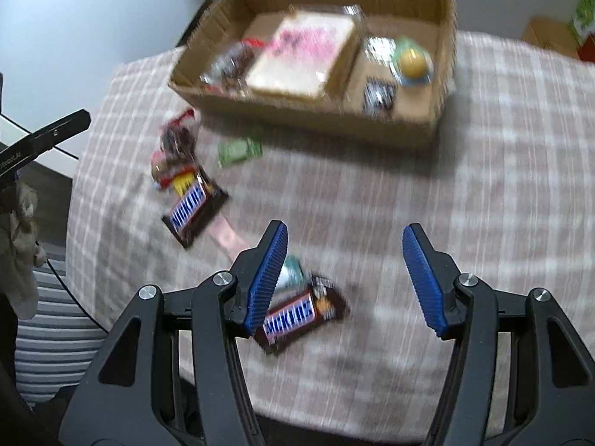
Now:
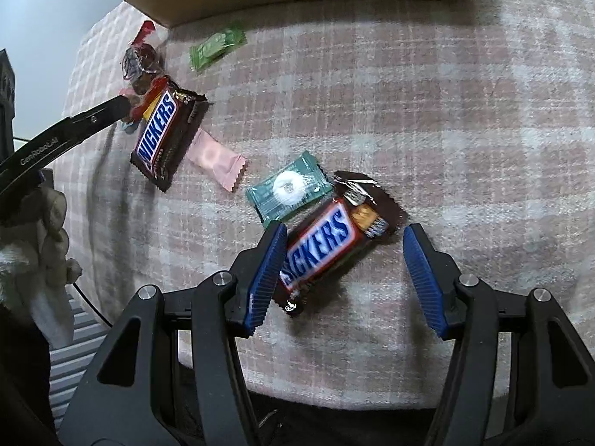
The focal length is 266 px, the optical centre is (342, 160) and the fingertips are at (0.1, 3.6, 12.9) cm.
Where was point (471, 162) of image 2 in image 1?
[400, 280]
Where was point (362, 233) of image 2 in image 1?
[320, 315]
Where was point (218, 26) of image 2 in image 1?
[243, 131]
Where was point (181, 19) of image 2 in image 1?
[213, 111]
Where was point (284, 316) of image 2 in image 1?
[262, 353]
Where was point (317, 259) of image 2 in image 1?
[290, 325]
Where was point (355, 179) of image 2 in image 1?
[320, 281]
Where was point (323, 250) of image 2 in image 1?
[294, 321]
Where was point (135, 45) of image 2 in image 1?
[174, 125]
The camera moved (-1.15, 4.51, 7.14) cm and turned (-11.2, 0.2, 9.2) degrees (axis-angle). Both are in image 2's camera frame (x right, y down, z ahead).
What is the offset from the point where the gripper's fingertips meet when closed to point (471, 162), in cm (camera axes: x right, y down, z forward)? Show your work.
Same point in image 1: (400, 280)
Lens distortion: significant, but it mostly cancels in the depth
Without the rotation = (400, 280) rotated by (11.2, -0.2, -9.2) degrees = (409, 212)
Parallax in x = 409 - 471 = -62 px
Pixels from centre = 409 - 342 = 67 px
Depth = (focal length * move right - pixels from centre * move ahead) / parallax = (266 * (-1.15) - 67 * 7.14) / (-62) = (-305.9 - 478.38) / (-62) = -784.28 / (-62) = 12.6 cm
Right of the camera ≈ 6.7 cm
Down from the camera ≈ 0.1 cm
Offset = (right, down, depth) - fingertips = (6.7, 0.1, 12.6) - (0.1, 3.6, 12.9) = (6.6, -3.5, -0.3) cm
Between the fingers? no
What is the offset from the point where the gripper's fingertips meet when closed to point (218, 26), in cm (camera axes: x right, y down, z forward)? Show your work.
Same point in image 1: (243, 131)
Lens distortion: too large to triangulate
Estimated depth ≈ 17.4 cm
Right of the camera ≈ -9.8 cm
Down from the camera ≈ -10.7 cm
Offset = (right, down, depth) - fingertips = (-9.8, -10.7, 17.4) - (0.1, 3.6, 12.9) = (-9.9, -14.3, 4.5) cm
Between the fingers? no
